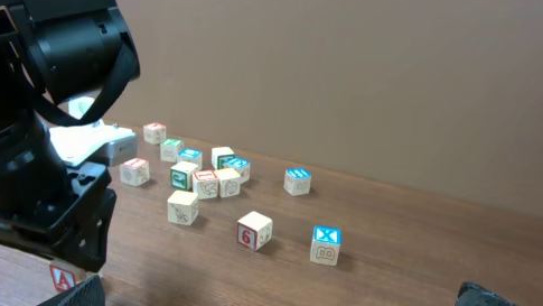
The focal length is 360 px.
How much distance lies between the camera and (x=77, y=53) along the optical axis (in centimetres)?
22.2

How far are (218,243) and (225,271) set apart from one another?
0.049m

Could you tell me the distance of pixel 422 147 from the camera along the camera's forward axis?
0.577 meters

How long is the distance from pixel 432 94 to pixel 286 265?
347mm

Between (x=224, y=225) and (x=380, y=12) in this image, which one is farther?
(x=380, y=12)

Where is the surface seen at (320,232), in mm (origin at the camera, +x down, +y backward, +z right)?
(89, -403, 56)

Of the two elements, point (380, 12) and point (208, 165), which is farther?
point (208, 165)

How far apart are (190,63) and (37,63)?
47.5cm

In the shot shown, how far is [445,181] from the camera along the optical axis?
582 mm

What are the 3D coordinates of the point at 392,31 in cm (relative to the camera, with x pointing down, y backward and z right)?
(-17.9, -53.9, 18.0)

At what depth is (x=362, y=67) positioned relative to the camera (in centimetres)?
57.1

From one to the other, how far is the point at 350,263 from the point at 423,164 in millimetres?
262

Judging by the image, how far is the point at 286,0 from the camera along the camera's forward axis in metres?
0.579

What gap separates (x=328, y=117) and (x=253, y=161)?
0.152 m

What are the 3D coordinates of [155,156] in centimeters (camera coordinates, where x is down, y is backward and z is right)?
(0.6, -62.7, -19.9)

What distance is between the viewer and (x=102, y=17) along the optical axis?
0.764 feet

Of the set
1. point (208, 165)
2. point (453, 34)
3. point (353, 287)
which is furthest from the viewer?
point (208, 165)

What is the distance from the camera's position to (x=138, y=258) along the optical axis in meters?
0.384

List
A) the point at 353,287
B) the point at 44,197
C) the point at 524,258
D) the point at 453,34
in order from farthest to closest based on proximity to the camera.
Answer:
the point at 453,34, the point at 524,258, the point at 353,287, the point at 44,197

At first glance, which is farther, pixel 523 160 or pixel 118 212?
pixel 523 160

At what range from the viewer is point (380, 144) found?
1.967 feet

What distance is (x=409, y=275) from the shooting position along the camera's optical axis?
0.395 m

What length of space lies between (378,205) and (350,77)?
20.6 cm
